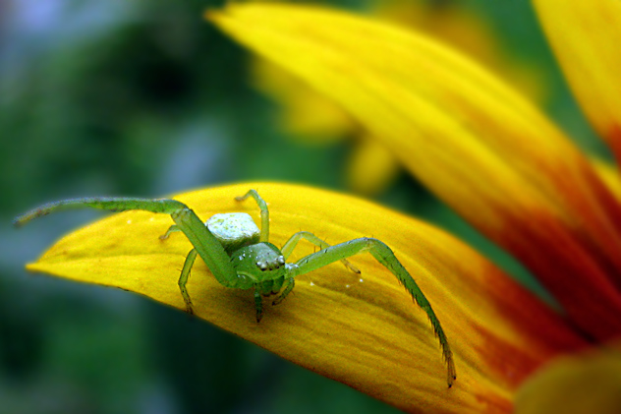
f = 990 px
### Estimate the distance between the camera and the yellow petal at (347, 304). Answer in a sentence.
The range from the camera to the yellow petal at (347, 304) is 37 mm.

